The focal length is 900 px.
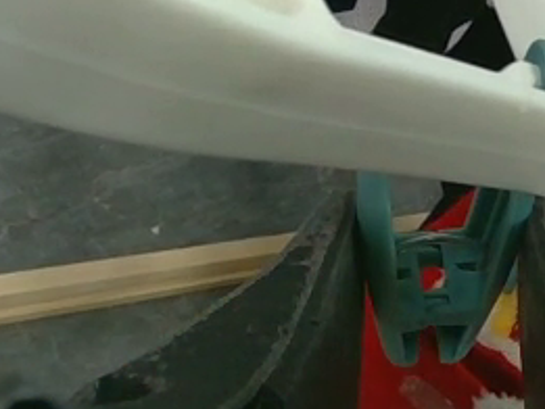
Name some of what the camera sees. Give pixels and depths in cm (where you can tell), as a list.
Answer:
- teal clip (433, 295): 13.6 cm
- white hanger (78, 23)

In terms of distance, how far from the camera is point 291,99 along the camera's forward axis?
0.272 feet

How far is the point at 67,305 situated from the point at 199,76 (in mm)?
475

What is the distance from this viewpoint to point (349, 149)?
0.09 m

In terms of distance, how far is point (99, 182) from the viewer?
592 mm

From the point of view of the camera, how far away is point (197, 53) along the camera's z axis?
0.07 m

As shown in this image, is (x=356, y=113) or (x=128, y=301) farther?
(x=128, y=301)

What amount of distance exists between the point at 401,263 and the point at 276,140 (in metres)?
0.05

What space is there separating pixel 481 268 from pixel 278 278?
0.127 feet

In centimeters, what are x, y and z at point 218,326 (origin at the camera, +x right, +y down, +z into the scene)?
(-0.5, 1.2, 9.5)

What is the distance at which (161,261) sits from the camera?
1.760ft

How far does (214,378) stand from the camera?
80 mm

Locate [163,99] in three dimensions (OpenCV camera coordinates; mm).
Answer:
(-9, -9, 77)

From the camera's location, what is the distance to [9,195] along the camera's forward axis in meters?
0.57

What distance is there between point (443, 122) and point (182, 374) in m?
0.04

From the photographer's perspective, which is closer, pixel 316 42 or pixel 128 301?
pixel 316 42

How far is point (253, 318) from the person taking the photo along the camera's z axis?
0.10m
